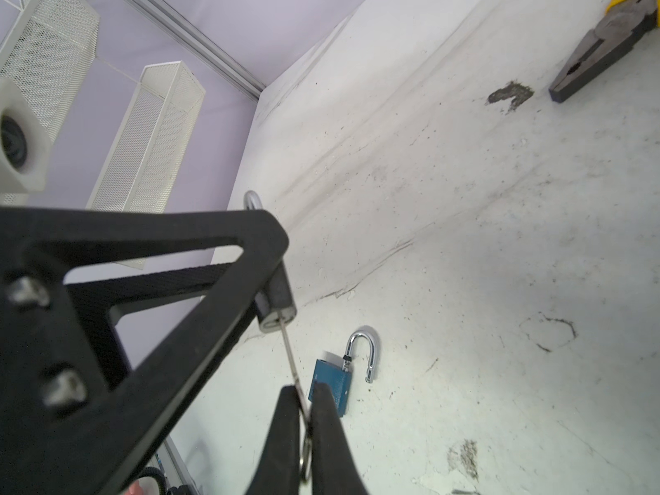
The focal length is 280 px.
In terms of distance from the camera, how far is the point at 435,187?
0.833 feet

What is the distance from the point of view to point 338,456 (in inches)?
2.55

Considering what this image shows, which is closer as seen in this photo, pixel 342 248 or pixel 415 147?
pixel 415 147

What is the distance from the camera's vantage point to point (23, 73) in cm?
32.2

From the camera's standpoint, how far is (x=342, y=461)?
64 mm

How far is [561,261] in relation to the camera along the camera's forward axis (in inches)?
7.11

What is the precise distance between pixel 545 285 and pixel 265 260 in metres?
0.18

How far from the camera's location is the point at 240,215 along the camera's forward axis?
0.283ft

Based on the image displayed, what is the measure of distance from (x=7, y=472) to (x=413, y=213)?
26.2cm

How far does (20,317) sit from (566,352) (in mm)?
226

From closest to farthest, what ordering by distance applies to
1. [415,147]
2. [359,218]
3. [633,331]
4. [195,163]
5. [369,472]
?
[633,331], [369,472], [415,147], [359,218], [195,163]

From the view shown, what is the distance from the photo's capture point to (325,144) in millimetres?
396

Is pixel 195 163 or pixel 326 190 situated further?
pixel 195 163

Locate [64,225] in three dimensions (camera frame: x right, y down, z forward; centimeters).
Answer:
(-6.3, -0.5, 5.9)

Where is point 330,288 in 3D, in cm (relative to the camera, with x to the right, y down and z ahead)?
(-0.2, 4.2, 30.5)

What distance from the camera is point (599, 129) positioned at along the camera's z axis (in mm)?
187

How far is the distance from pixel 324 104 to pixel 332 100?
0.02 m
